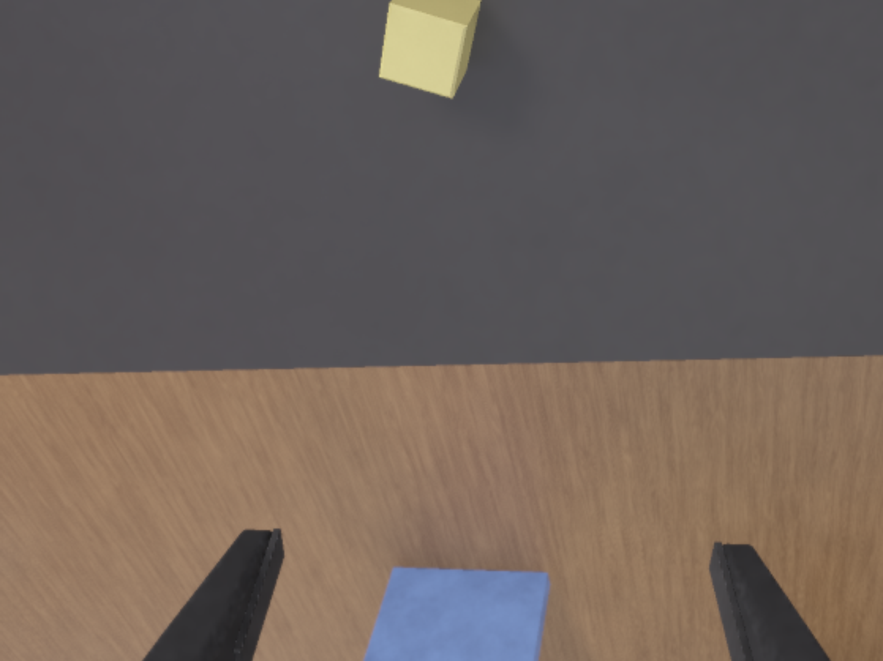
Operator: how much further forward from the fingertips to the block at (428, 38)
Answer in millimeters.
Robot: 161
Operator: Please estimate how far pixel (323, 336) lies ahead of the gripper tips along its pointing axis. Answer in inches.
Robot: 8.4
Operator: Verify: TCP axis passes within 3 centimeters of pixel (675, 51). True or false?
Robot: False
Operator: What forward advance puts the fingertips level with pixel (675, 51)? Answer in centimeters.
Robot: 17.4
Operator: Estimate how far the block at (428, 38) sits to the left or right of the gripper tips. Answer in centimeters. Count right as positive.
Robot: -2.4
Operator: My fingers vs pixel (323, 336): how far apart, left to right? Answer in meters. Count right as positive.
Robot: -0.080
